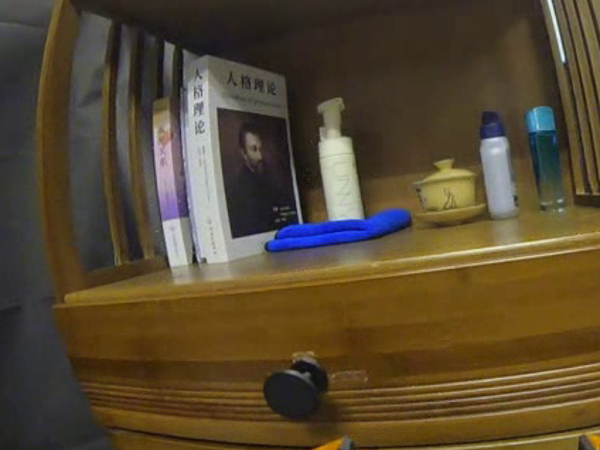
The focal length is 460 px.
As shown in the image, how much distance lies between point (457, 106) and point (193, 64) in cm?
37.6

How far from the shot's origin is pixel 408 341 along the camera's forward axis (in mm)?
284

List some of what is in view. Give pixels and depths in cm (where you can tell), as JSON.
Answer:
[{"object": "countertop", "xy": [522, 235]}, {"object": "cabinet", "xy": [395, 345], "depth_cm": 28.7}, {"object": "small lidded cup", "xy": [447, 193], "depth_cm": 50.6}, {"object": "blue cloth", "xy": [338, 228], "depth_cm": 52.6}, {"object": "pump bottle", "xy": [338, 164], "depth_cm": 58.5}]

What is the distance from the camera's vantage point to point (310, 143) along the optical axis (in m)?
0.713

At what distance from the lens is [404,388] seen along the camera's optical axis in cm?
28.7

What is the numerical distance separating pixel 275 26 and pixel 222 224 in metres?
0.381

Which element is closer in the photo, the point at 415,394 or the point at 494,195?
the point at 415,394

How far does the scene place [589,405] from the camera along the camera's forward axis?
0.782 ft

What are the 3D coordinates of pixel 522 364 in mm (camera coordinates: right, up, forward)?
(136, -103, 256)

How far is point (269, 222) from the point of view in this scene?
607mm

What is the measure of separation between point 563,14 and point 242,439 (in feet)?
1.977

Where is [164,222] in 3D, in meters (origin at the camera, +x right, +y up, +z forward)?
(-0.182, 0.005, 0.602)

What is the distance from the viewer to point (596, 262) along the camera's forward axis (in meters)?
0.235

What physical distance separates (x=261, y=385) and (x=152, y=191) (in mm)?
367

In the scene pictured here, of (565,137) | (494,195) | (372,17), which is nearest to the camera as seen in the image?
(494,195)

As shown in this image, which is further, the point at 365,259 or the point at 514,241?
the point at 365,259

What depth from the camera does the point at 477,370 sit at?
26.8cm

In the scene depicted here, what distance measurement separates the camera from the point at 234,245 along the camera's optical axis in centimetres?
54.3
